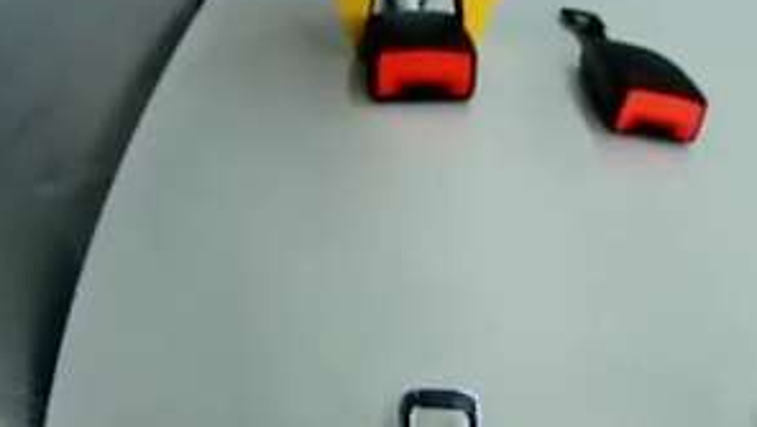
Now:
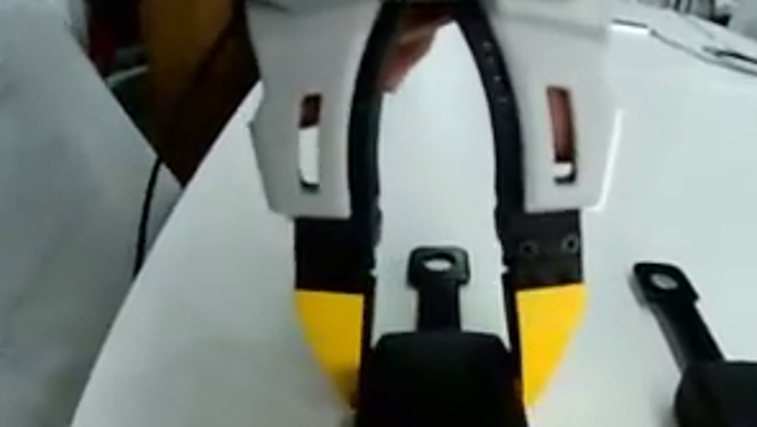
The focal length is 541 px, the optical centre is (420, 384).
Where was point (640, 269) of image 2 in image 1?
[566, 12]
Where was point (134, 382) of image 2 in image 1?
[209, 54]
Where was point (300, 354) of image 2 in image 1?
[330, 34]
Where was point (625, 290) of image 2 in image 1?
[554, 22]
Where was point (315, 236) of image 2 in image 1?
out of view
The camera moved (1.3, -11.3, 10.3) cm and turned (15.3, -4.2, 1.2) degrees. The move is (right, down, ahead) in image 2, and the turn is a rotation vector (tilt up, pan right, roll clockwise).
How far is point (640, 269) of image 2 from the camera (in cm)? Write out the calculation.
Match in image 1: (566, 12)
Lens distortion: too large to triangulate
Depth by eye ≈ 23.6 cm
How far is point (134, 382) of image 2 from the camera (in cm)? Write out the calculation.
Match in image 1: (209, 54)
Lens distortion: too large to triangulate
Depth by eye ≈ 20.1 cm
